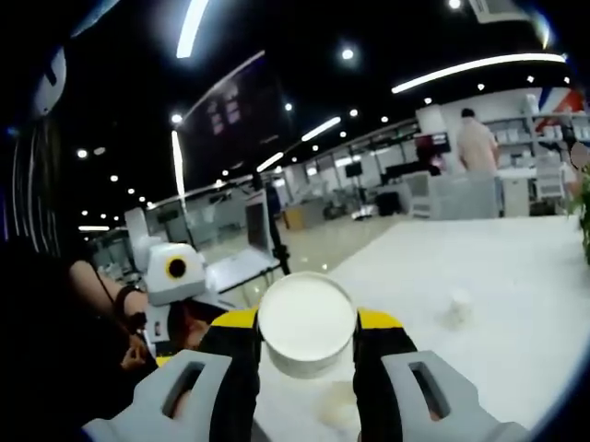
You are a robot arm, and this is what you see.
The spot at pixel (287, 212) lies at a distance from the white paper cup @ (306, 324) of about 5.517 m.
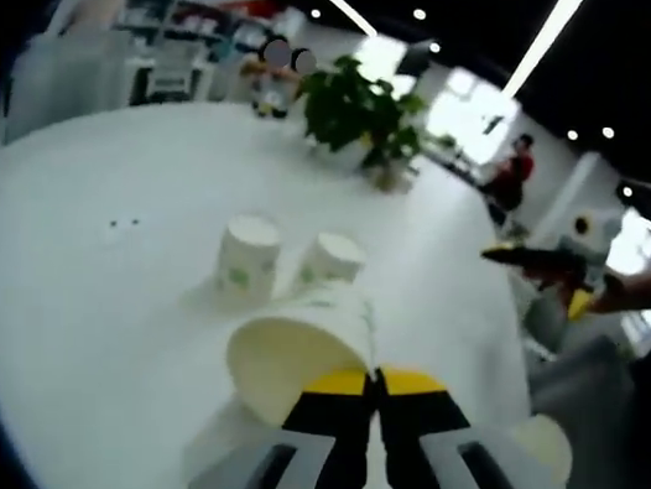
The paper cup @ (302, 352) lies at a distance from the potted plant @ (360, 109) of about 0.567 m.
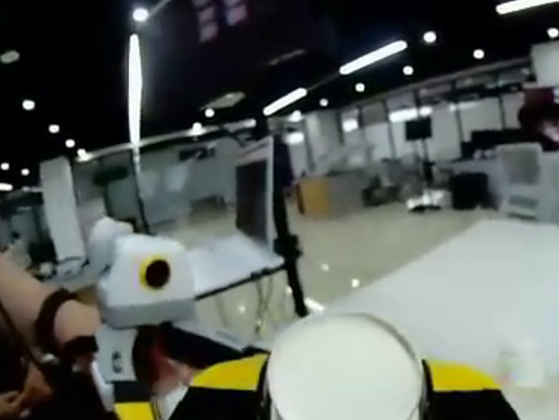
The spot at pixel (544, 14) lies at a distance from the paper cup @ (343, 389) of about 5.215 m.
